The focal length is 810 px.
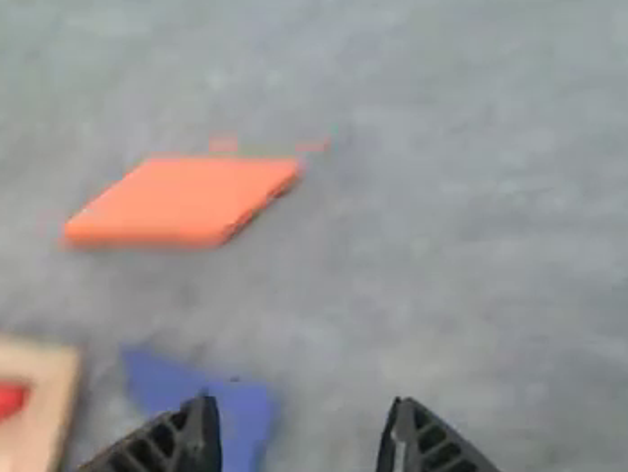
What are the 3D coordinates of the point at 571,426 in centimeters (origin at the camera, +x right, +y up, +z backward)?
(7.4, -5.5, -24.0)

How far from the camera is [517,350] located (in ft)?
0.821

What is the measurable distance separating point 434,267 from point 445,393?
42 mm

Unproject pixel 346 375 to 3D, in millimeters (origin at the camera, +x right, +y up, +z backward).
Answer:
(10, -41, -240)

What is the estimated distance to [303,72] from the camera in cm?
29.4

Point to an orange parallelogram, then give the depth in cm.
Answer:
(182, 200), 25.5 cm

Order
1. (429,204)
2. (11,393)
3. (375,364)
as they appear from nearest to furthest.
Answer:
(11,393)
(375,364)
(429,204)

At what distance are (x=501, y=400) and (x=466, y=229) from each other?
0.058m

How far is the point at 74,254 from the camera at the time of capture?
0.813ft

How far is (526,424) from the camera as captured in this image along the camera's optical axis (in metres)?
0.239

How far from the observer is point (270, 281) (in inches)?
9.91

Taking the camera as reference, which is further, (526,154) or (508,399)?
(526,154)

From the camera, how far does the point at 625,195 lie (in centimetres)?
28.3

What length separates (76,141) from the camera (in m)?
0.268

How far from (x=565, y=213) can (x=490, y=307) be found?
1.78 inches

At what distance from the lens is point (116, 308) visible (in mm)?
241

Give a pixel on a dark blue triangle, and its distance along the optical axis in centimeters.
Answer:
[247, 418], 21.9 centimeters

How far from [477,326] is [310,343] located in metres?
0.052

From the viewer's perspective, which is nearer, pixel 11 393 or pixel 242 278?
pixel 11 393
